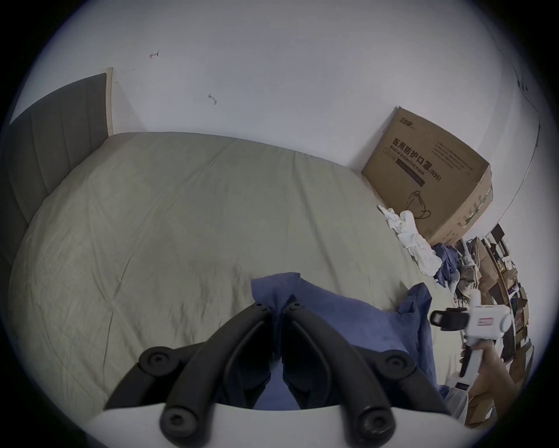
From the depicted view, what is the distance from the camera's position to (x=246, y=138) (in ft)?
2.412

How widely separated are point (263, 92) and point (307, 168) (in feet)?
1.329

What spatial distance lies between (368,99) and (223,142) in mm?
756

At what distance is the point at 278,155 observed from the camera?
66.7 cm

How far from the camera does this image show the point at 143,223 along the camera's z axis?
265 millimetres

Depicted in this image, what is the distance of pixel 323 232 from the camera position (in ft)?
1.351

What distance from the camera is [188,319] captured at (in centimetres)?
19.2

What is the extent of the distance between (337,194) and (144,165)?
67.4 cm

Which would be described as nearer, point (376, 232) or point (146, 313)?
point (146, 313)

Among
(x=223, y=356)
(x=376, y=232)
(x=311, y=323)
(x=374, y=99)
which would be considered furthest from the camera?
(x=374, y=99)

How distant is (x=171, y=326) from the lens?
0.574 ft

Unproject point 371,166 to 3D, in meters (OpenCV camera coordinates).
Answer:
(0.564, -0.357, 0.873)

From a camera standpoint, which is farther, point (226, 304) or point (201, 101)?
point (201, 101)

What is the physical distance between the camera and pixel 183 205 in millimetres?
331

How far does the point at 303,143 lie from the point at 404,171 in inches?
21.30

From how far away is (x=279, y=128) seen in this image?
720mm

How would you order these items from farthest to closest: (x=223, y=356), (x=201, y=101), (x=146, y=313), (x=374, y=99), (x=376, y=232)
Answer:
(x=374, y=99) > (x=201, y=101) > (x=376, y=232) > (x=146, y=313) > (x=223, y=356)

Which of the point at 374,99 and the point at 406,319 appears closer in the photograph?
the point at 406,319

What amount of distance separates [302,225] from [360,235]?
197 millimetres

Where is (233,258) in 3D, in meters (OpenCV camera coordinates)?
(-0.084, 0.060, 0.288)

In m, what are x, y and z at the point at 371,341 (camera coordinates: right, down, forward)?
(0.168, 0.213, 0.222)

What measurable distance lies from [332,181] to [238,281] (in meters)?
0.560

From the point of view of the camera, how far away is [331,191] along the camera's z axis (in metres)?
0.589
